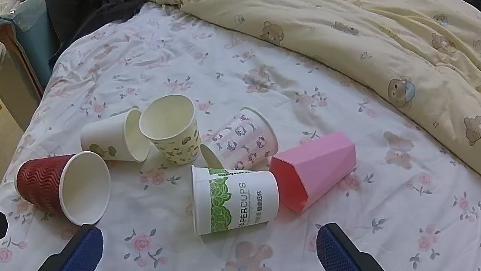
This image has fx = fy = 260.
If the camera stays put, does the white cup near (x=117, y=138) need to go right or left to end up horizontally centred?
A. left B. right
B

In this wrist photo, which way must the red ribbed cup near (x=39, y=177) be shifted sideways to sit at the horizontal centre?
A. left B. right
B

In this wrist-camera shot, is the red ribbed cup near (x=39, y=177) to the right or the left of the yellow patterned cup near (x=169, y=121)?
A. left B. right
A

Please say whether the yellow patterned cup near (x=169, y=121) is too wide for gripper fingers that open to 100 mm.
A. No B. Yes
A

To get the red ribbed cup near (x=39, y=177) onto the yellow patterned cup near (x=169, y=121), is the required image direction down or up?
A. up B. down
A

